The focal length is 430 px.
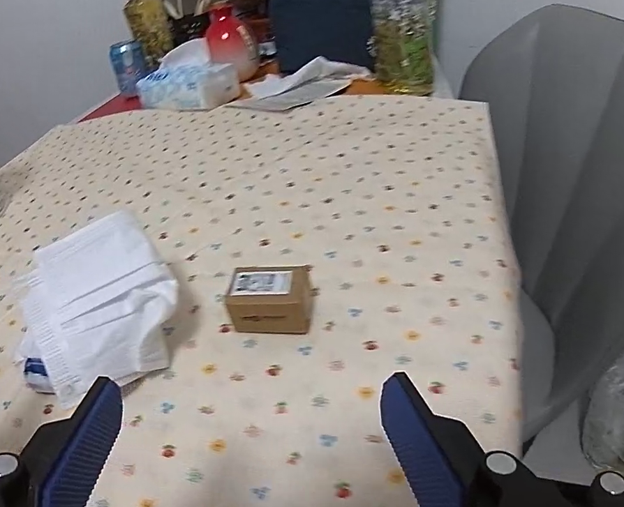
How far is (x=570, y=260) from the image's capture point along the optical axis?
57.0cm

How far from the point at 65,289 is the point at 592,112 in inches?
26.71

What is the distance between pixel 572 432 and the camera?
872mm

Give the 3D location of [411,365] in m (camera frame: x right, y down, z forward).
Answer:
(0.057, 0.061, 0.230)

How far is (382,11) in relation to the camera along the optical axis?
0.520 meters

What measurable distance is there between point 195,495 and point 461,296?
0.198 m

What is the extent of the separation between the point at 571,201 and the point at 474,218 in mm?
362

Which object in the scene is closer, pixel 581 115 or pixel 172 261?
pixel 172 261

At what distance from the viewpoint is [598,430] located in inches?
30.51

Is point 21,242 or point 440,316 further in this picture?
point 21,242

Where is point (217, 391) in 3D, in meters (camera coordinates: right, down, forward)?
(-0.051, 0.077, 0.225)

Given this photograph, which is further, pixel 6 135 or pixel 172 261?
pixel 6 135

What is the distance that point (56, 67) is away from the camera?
1.088 meters

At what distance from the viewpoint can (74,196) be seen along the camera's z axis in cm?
43.0

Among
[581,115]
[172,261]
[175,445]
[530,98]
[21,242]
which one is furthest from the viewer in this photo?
[530,98]

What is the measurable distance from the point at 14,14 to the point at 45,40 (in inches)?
6.72

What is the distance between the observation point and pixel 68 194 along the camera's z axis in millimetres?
439

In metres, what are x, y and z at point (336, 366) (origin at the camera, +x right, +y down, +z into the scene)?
(0.014, 0.063, 0.235)

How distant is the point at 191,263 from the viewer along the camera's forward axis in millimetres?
315

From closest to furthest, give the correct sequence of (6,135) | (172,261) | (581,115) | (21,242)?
(172,261) < (21,242) < (581,115) < (6,135)

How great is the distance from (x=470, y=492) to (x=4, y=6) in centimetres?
160.7

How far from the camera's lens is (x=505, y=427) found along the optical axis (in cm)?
19.5

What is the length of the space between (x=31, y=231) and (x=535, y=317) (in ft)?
2.350
